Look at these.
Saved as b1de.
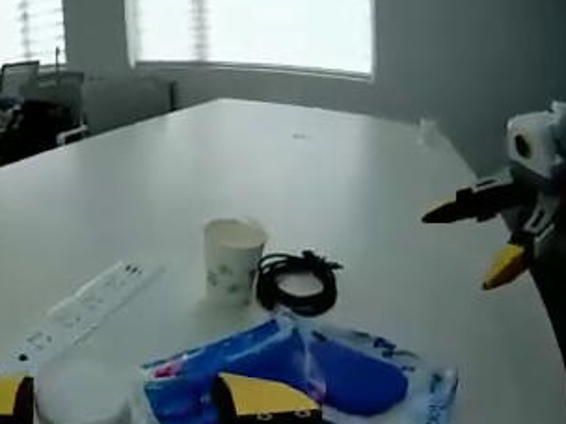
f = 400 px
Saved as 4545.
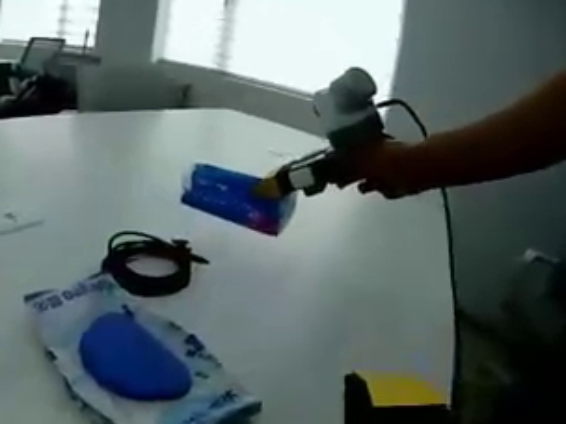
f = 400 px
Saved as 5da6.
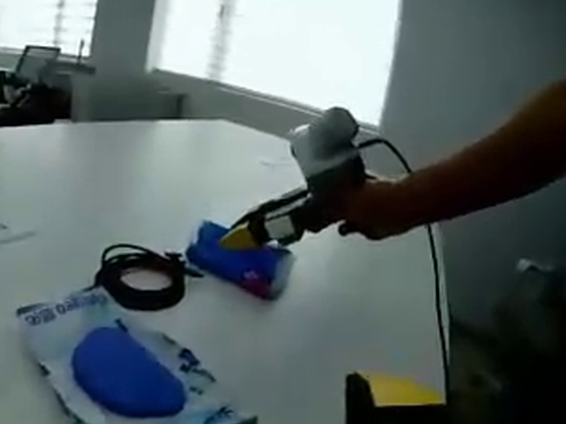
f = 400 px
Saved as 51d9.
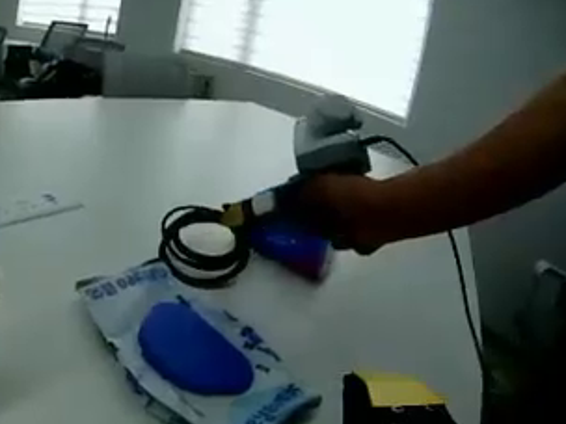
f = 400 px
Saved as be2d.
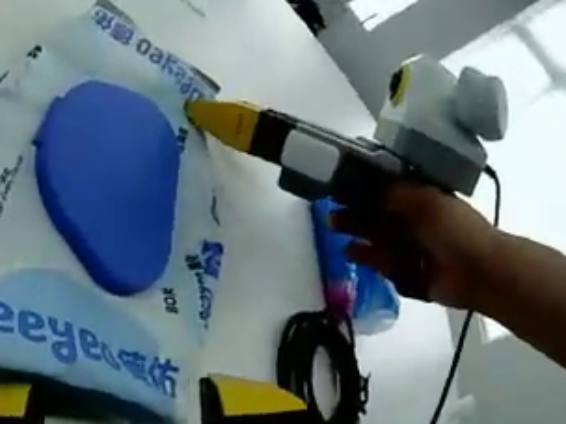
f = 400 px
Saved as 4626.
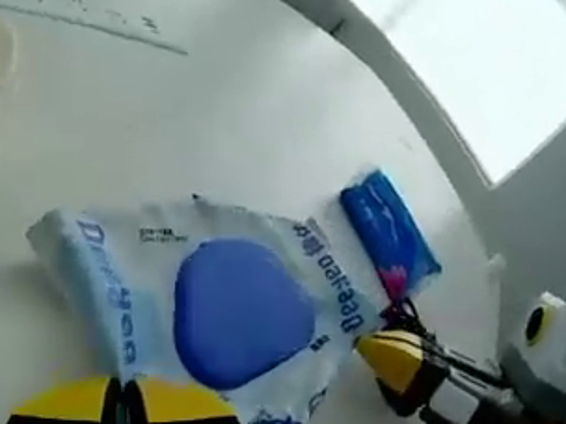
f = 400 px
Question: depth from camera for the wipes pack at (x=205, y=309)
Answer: approx. 15.7 cm

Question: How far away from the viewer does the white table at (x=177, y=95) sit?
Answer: approx. 26.7 cm

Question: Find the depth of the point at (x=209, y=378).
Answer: approx. 15.2 cm

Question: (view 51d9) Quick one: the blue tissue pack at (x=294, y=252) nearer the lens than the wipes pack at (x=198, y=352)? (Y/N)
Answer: N

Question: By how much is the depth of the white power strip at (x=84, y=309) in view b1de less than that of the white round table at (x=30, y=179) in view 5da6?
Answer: 17.3 cm

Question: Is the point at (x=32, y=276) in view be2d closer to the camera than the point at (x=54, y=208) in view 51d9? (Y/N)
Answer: Y

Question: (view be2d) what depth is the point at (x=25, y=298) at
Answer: approx. 9.4 cm

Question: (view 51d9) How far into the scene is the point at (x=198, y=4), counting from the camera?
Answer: approx. 244.2 cm

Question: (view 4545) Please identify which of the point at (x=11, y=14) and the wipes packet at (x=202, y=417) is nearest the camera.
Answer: the wipes packet at (x=202, y=417)

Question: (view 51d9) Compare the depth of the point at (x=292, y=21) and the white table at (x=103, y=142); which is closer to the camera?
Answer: the white table at (x=103, y=142)

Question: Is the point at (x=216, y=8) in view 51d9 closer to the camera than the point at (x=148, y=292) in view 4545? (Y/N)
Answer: N

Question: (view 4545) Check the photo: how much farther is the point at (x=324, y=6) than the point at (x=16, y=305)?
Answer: approx. 175.4 cm

